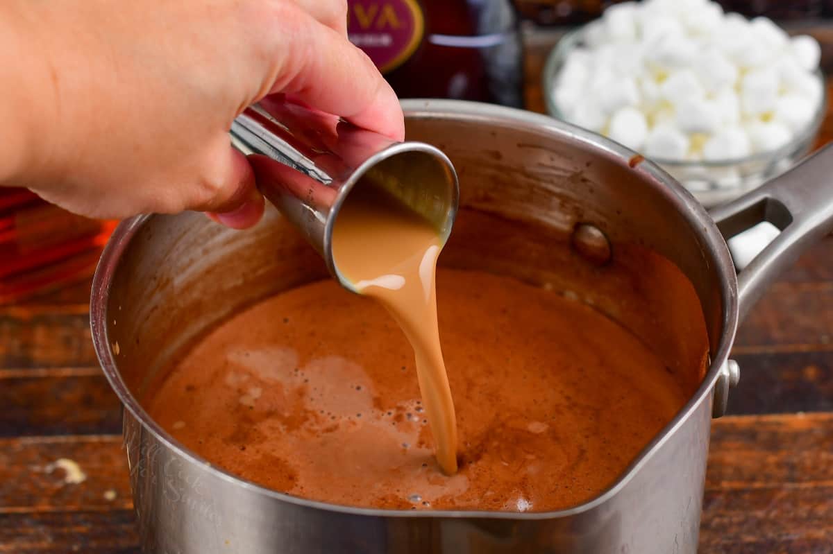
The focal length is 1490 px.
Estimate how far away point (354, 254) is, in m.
0.409
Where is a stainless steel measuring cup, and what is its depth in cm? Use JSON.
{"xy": [339, 169], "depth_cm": 36.9}
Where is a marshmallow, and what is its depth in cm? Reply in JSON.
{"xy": [670, 50], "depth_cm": 55.9}
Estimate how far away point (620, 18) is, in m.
0.589
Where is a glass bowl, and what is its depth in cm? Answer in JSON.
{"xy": [704, 173], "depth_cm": 54.0}
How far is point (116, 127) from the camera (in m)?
0.342
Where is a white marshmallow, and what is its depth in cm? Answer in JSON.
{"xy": [727, 145], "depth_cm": 54.3}
